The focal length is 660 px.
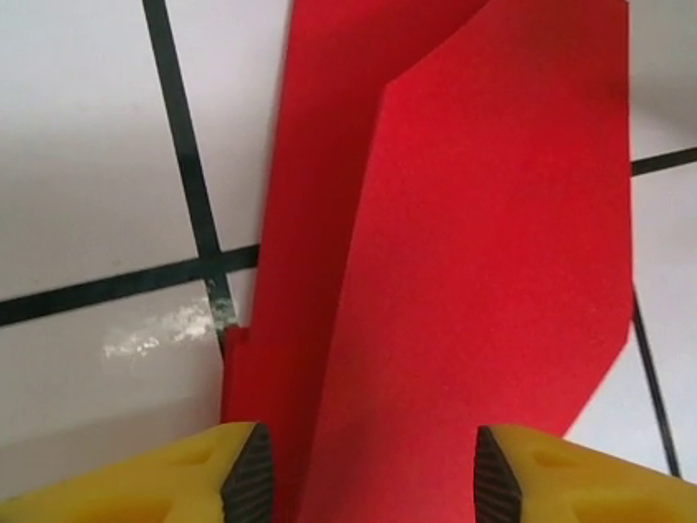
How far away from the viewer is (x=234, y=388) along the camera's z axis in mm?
112

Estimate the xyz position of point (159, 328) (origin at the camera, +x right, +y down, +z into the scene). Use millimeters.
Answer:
(-31, 11, 108)

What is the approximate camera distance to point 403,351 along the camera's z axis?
0.12 metres

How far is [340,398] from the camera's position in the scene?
0.12 meters

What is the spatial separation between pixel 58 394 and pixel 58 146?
0.04 m

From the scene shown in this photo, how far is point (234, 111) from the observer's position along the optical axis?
0.12 metres

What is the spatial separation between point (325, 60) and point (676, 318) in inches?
4.39

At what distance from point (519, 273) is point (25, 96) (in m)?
0.10

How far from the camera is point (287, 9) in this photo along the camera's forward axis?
0.12m

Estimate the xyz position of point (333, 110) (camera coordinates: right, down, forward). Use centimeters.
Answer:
(-0.3, -2.9, 12.5)

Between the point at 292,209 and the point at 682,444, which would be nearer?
the point at 292,209

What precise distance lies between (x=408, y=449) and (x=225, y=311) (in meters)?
0.04

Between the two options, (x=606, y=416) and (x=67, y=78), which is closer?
(x=67, y=78)

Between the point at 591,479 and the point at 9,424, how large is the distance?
80 mm

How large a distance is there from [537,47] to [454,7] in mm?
23

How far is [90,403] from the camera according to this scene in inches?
4.05

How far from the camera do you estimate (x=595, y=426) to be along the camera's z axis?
0.15 metres

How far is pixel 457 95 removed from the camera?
5.27 inches

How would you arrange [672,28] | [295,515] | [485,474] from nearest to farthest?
[485,474]
[295,515]
[672,28]

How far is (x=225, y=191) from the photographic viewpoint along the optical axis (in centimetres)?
11.5

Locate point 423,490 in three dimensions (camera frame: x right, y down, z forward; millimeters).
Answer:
(14, 43, 125)

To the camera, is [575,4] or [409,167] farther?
[575,4]

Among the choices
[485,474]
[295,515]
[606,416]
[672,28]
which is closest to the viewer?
[485,474]
